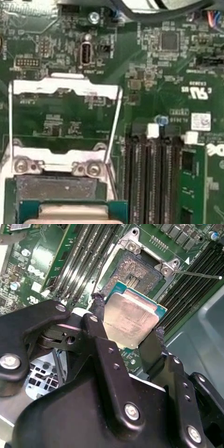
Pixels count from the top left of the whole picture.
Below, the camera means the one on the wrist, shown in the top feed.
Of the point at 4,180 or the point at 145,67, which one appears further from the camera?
the point at 145,67

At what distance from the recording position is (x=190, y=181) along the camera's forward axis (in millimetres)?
237

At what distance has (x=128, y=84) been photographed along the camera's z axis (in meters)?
0.253

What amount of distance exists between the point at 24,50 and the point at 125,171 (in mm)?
103

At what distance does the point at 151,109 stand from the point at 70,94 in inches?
2.12

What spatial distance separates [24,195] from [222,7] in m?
0.190

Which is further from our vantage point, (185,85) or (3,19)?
(185,85)

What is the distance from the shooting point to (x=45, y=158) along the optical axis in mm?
234

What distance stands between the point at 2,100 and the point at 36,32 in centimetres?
5.0

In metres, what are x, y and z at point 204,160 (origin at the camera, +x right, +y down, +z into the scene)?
(0.052, 0.027, 0.226)

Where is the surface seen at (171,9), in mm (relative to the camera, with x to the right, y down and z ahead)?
(39, -68, 254)

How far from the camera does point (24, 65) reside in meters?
0.240

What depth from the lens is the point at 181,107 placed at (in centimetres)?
25.9

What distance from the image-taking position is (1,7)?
238 mm

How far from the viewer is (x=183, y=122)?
10.21 inches

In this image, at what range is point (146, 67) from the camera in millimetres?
256

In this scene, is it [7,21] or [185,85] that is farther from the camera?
[185,85]

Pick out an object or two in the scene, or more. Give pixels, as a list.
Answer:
- cpu cover (63,86)
